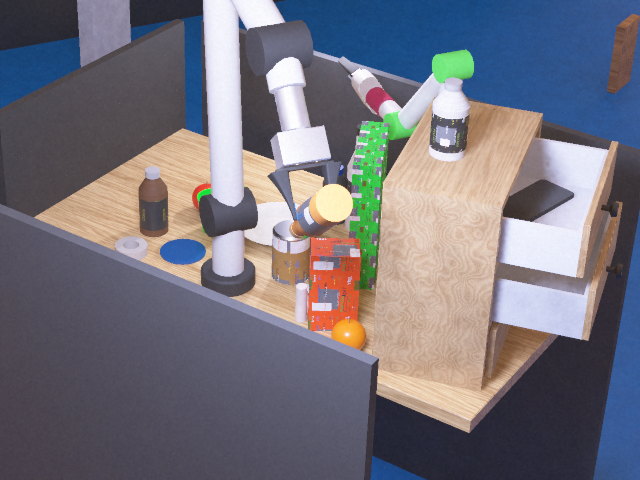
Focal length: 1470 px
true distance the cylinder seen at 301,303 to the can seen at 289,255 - 0.13 m.
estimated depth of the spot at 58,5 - 5.65 m.
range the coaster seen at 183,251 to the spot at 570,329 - 0.84 m.
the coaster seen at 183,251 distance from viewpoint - 2.93 m.
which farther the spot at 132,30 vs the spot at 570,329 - The spot at 132,30.
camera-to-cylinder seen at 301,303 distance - 2.72 m.
